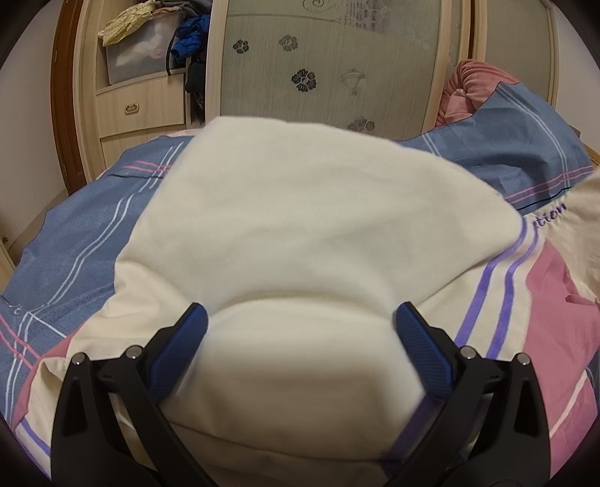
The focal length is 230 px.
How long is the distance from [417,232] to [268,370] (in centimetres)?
11.5

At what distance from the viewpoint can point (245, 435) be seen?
0.074 metres

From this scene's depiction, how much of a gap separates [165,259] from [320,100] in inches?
27.39

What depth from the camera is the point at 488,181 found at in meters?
0.369

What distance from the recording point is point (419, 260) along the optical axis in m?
0.128

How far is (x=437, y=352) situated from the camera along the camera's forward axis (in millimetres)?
68

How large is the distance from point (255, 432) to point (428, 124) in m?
0.929

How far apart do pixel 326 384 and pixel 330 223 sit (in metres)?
0.083

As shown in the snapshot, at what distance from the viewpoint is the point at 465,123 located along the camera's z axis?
44.5cm

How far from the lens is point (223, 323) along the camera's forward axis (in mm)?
106

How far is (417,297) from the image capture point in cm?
12.2

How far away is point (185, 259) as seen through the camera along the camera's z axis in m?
0.118

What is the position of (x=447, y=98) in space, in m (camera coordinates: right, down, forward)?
(0.522, -0.501, 0.576)

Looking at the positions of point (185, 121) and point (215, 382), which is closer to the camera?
point (215, 382)

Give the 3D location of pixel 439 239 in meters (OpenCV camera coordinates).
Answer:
(0.091, 0.000, 0.131)

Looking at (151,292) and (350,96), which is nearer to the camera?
(151,292)

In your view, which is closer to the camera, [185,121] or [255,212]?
[255,212]

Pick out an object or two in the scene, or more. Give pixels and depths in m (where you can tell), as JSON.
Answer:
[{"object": "blue striped bed cover", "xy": [75, 244]}, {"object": "garment", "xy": [300, 225], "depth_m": 0.125}]
